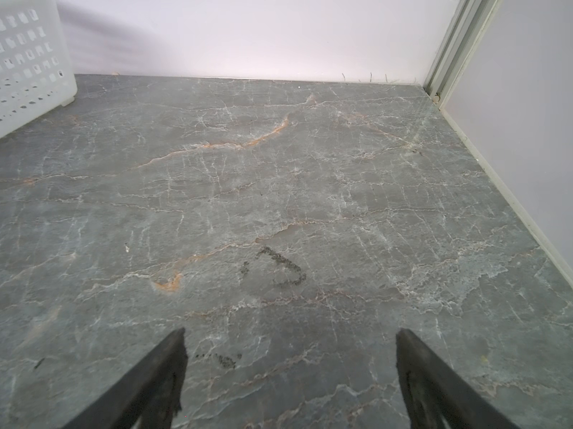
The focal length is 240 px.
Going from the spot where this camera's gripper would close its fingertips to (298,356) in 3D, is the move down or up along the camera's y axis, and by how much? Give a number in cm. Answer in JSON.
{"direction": "down", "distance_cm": 3.5}

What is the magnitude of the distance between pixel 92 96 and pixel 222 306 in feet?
1.07

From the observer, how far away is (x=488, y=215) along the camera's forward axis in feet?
0.74

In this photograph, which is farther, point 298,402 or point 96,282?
point 96,282

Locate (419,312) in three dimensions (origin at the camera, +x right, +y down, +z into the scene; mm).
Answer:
(94, 64, 171)

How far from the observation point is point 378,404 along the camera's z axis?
140mm

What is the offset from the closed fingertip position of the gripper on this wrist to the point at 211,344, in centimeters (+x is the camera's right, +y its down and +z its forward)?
(-4.7, 2.9, 5.9)

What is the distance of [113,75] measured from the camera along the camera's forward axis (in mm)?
348

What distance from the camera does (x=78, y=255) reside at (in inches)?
7.35

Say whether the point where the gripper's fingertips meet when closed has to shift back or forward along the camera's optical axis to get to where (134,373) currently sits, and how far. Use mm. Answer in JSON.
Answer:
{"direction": "back", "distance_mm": 21}

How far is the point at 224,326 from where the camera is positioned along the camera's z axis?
0.16 m

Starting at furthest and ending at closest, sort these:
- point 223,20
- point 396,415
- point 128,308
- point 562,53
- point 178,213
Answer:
point 223,20 → point 562,53 → point 178,213 → point 128,308 → point 396,415

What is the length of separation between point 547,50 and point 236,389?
0.42m

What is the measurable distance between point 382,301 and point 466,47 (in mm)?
392

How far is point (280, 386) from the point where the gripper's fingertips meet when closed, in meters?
0.07

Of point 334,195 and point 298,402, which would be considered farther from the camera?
point 334,195

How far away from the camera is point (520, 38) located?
10.87 inches

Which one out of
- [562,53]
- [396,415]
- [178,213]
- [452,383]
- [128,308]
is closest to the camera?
[452,383]

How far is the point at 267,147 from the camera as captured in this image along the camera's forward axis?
269 mm

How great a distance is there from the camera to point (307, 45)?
1.213ft

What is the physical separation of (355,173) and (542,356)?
18.3 cm

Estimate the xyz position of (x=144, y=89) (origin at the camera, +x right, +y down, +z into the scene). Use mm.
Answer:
(-196, -161, 330)

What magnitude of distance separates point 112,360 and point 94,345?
1.6cm

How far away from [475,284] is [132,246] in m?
0.27

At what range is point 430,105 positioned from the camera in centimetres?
33.9

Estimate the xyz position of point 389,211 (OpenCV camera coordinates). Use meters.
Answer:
(0.096, -0.003, 0.223)
